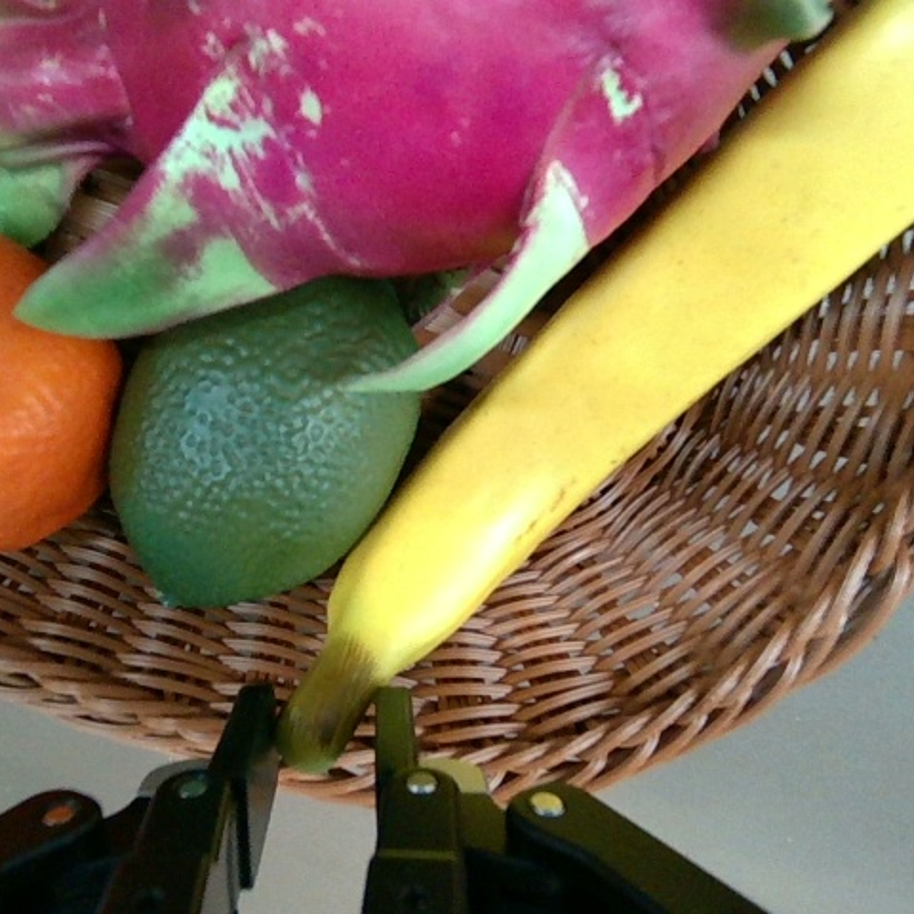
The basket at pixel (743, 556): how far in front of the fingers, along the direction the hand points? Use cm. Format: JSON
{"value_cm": 1.7}

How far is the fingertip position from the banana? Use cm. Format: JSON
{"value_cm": 15.0}

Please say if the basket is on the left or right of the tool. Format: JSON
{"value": "right"}

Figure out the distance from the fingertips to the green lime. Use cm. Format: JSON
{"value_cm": 6.2}

